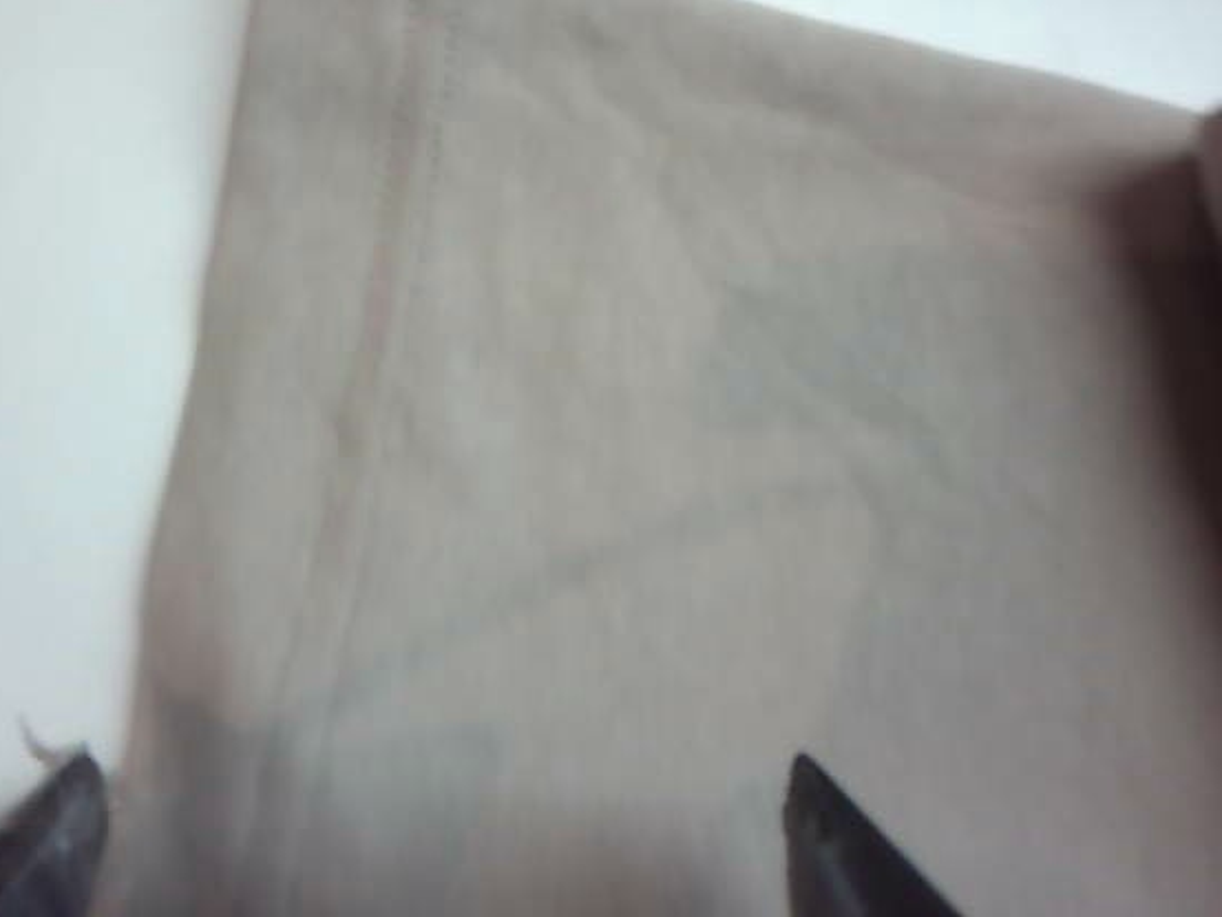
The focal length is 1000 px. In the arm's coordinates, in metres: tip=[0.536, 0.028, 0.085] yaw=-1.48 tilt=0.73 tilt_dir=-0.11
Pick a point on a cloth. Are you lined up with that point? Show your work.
Cloth: pixel (703, 392)
Going straight down, the gripper lands at: (412, 743)
Gap right in the image ≈ 0.038 m
Gap up in the image ≈ 0.047 m
Image right, in the arm's axes = (cos(yaw), sin(yaw)) = (cos(-1.48), sin(-1.48)) = (0.091, -0.996)
Image up, in the arm's axes = (-sin(yaw), cos(yaw)) = (0.996, 0.091)
Move = gap right · image right + gap up · image up = 0.038 · (0.091, -0.996) + 0.047 · (0.996, 0.091) = (0.050, -0.034) m
New position = tip + move = (0.536, 0.028) + (0.050, -0.034) = (0.586, -0.006) m
Distance to move = √(0.050² + (-0.034)²) = 0.060 m
Lined up (within 0.02 m)? 0.060 ≥ 0.02, so no
